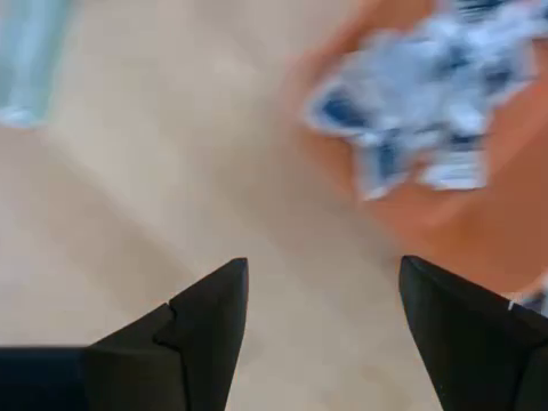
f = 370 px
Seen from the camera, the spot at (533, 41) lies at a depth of 21.3cm.
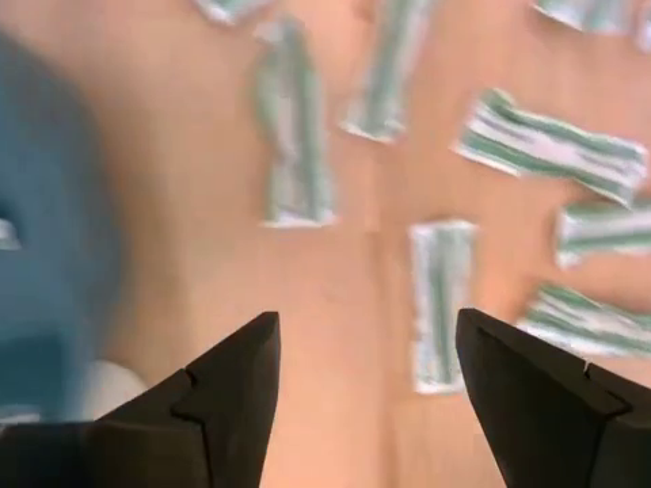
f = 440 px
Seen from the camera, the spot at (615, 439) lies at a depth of 5.5cm.
